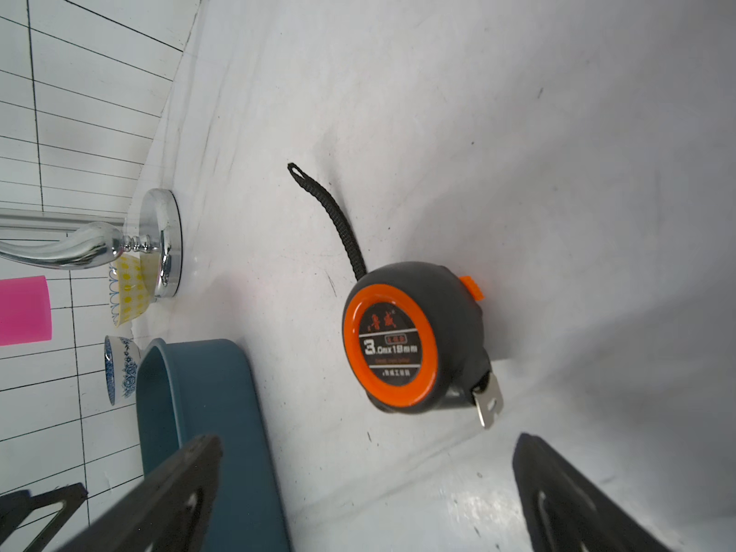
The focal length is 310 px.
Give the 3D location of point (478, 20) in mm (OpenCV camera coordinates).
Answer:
(44, -96, 124)

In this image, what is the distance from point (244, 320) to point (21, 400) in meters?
0.64

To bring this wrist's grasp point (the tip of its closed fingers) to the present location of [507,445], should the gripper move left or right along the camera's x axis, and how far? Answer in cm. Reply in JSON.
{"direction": "right", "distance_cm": 5.5}

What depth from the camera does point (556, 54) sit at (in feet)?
0.35

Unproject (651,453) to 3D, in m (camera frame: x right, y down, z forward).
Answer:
(0.086, 0.050, 0.094)

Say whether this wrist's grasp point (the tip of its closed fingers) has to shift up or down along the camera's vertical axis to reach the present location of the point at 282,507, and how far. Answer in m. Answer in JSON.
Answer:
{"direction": "down", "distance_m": 0.124}

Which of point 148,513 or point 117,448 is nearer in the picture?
point 148,513

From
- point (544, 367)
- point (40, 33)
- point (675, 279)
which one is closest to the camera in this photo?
point (675, 279)

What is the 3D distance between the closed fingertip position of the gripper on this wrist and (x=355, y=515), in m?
0.13

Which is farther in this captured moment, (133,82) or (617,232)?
(133,82)

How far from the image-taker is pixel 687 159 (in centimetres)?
8.6

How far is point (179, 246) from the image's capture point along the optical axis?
40.9 centimetres

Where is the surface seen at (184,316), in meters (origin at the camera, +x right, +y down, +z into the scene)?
(-0.248, 0.051, 0.416)

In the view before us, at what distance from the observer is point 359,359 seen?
0.13 m

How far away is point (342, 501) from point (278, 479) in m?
0.08

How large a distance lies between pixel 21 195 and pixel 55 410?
399 mm

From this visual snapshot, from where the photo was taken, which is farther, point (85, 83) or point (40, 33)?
point (85, 83)

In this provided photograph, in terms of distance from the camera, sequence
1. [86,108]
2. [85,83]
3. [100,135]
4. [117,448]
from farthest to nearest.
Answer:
[117,448] → [100,135] → [86,108] → [85,83]

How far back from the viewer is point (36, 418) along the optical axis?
0.59 m

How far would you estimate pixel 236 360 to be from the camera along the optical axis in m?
0.27

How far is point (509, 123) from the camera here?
0.12 meters

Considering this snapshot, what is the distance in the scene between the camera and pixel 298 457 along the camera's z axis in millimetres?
231

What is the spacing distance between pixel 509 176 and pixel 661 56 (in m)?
0.05

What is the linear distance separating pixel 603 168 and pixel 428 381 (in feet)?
0.28

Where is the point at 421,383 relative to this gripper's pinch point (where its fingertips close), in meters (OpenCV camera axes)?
(0.018, -0.015, 0.014)

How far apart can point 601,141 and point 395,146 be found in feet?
0.28

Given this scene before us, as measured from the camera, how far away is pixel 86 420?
632 mm
